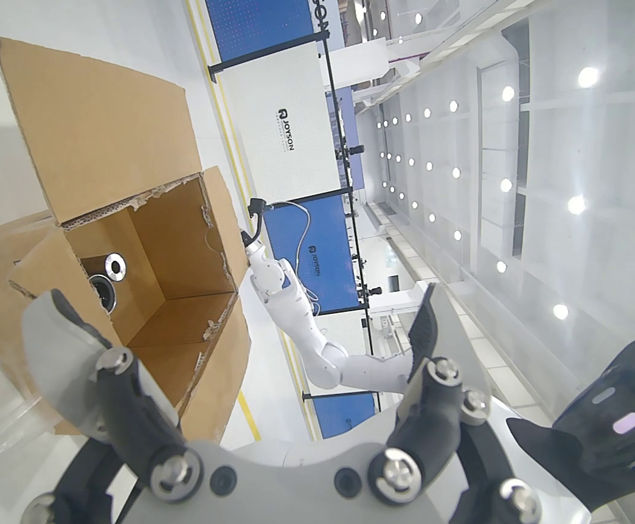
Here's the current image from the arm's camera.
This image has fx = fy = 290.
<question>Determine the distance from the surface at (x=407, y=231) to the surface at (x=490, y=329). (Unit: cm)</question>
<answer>316.0 cm.</answer>
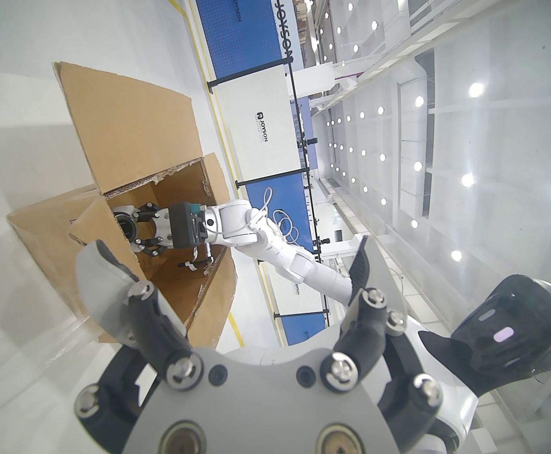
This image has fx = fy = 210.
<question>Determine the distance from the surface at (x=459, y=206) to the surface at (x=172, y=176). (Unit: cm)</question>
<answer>602.2 cm.</answer>
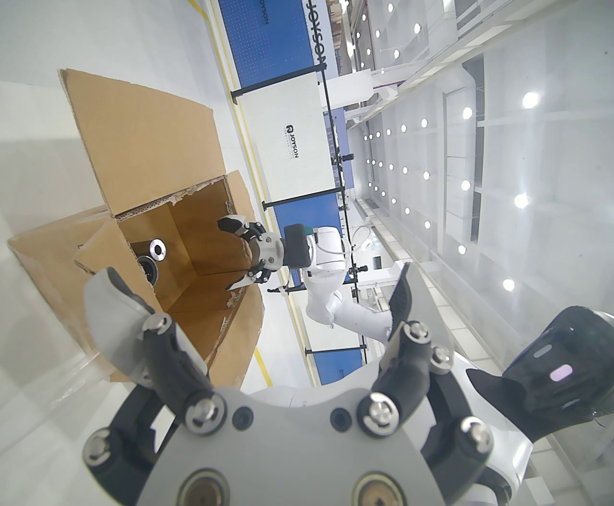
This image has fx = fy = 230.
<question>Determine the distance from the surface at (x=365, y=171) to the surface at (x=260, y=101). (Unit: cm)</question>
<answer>607.1 cm.</answer>
